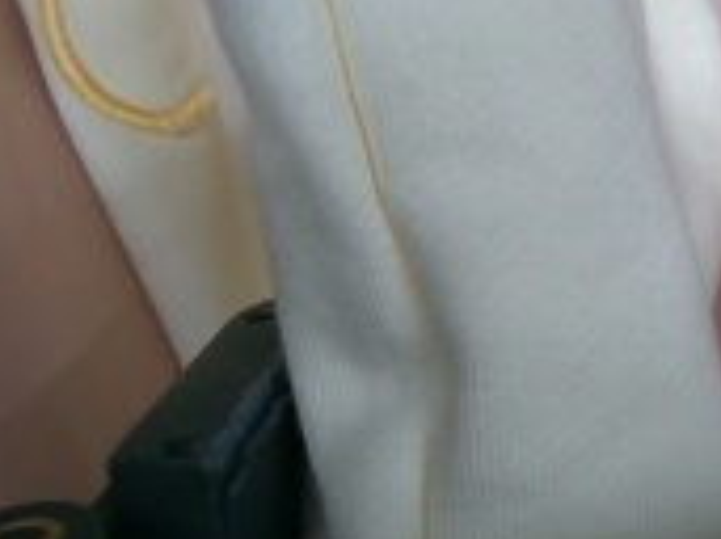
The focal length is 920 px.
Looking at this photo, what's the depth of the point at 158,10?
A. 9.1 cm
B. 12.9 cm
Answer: B
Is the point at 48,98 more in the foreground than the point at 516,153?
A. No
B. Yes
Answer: A
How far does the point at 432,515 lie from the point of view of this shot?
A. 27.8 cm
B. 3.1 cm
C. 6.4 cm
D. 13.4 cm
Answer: C
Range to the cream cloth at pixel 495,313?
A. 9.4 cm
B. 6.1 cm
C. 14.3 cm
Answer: B
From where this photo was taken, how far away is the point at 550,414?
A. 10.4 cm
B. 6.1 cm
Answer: B
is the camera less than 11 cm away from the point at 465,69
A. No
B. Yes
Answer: B
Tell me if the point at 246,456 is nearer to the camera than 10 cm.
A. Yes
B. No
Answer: A
